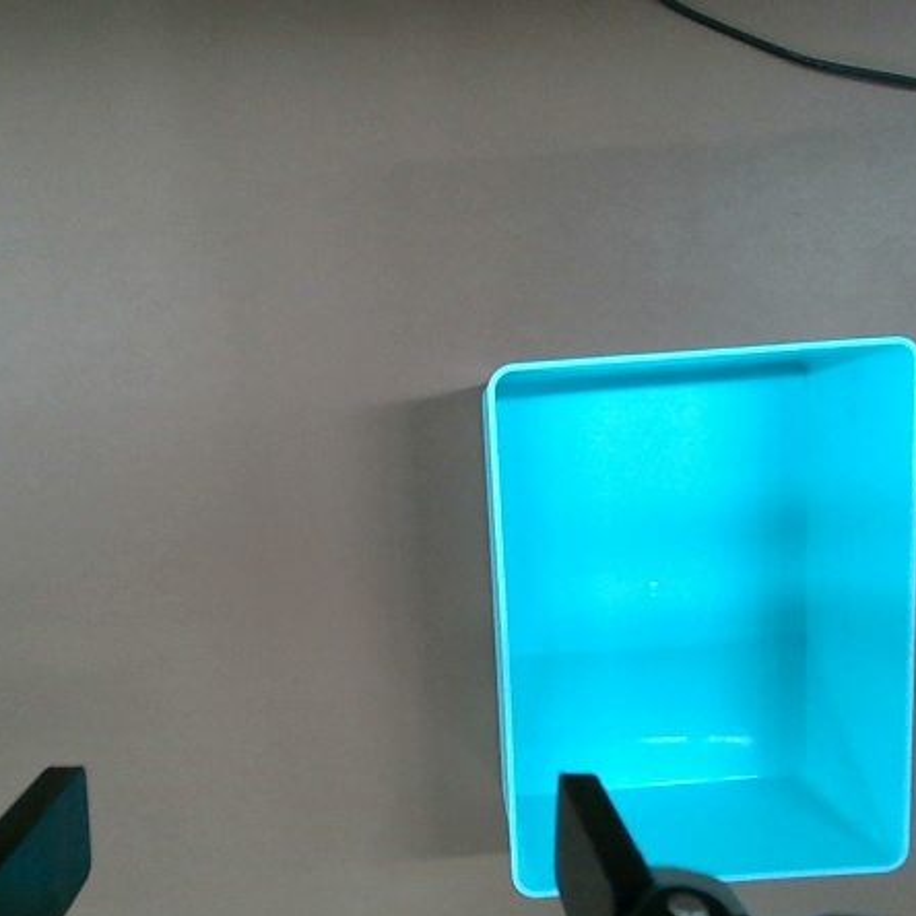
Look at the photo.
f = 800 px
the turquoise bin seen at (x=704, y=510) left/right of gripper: right
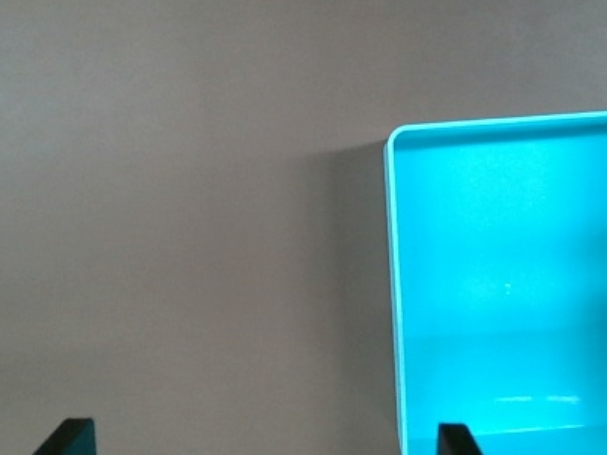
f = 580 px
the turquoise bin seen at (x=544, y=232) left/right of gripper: right
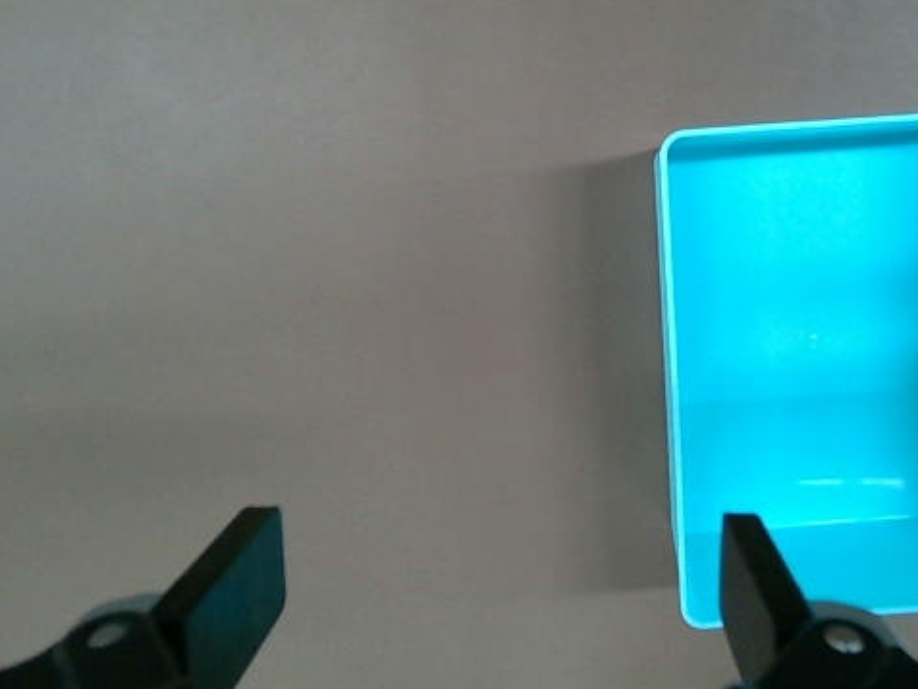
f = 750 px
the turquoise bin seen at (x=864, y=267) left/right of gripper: right
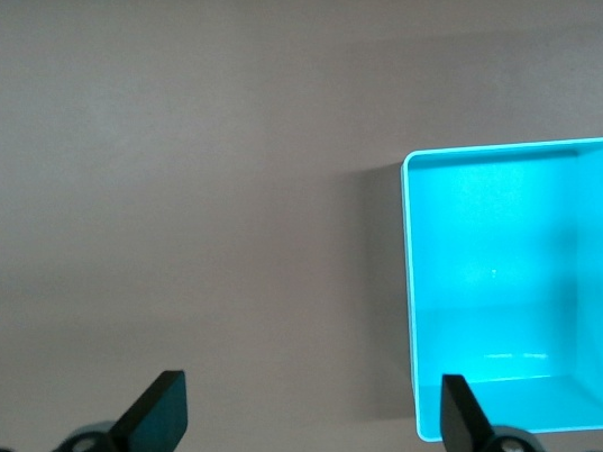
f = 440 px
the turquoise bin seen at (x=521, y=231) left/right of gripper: right
